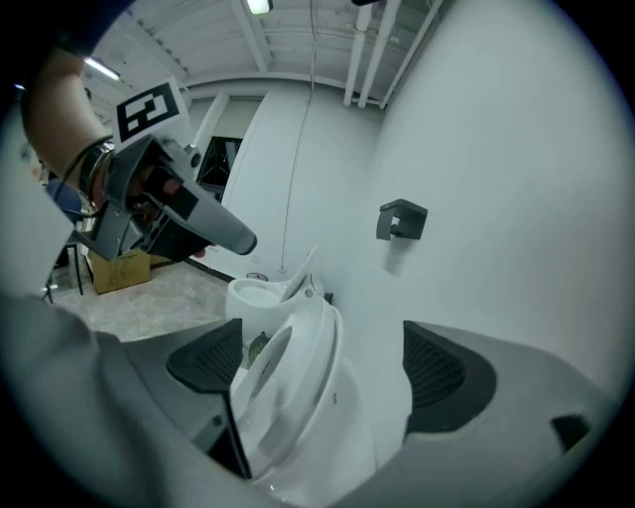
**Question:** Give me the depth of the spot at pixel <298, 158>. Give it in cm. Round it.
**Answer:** That's 154 centimeters.

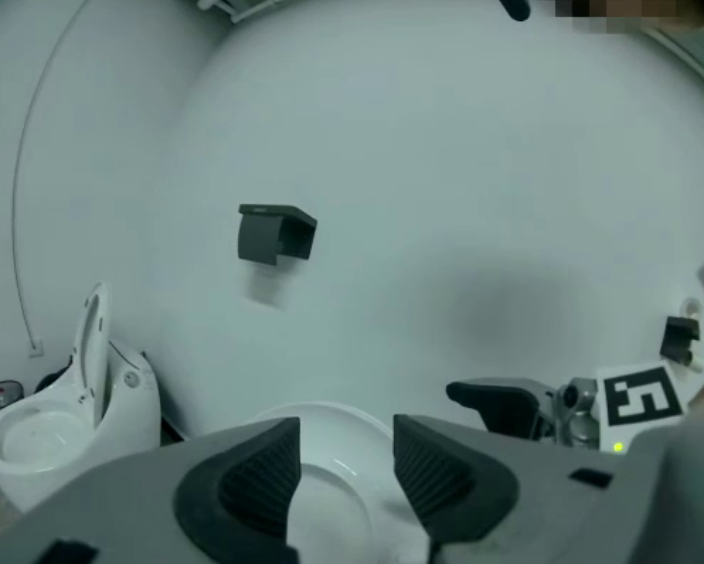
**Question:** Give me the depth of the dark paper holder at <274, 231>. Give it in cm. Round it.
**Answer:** That's 46 centimeters.

